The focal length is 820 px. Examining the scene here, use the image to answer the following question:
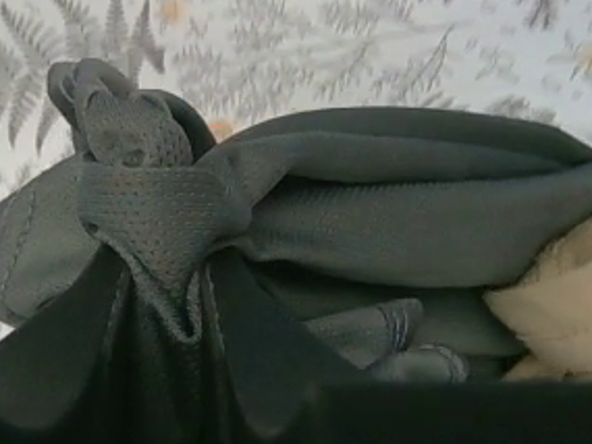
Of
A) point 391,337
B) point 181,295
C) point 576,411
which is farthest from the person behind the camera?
point 391,337

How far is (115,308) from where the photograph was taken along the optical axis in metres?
0.100

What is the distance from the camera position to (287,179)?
0.158 metres

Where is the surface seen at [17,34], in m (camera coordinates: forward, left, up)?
(0.462, 0.165, 0.111)

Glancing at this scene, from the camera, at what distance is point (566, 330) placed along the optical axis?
19.5 centimetres

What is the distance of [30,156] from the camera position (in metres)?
0.449

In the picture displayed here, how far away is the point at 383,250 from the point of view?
0.164m

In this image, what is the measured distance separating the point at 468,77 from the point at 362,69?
0.169ft

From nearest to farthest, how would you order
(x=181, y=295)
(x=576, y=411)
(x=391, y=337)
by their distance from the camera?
(x=576, y=411) < (x=181, y=295) < (x=391, y=337)

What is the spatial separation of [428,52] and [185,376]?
326 mm

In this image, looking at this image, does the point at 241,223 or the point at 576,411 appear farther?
the point at 241,223

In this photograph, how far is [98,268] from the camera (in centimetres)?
11.5

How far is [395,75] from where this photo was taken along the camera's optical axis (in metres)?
0.416

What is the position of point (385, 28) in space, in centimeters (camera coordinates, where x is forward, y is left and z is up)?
(42.0, -4.5, 9.9)

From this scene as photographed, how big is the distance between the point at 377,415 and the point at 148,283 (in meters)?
0.084

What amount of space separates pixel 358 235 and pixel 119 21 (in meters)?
0.331

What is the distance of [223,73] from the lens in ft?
1.421

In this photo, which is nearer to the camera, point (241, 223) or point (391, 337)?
point (241, 223)

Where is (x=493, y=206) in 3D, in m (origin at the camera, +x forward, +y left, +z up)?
(0.179, -0.041, 0.004)

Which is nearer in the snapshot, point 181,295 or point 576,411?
point 576,411

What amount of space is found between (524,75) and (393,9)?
72mm

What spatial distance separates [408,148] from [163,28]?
0.306 metres

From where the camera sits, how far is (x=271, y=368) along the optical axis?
84mm
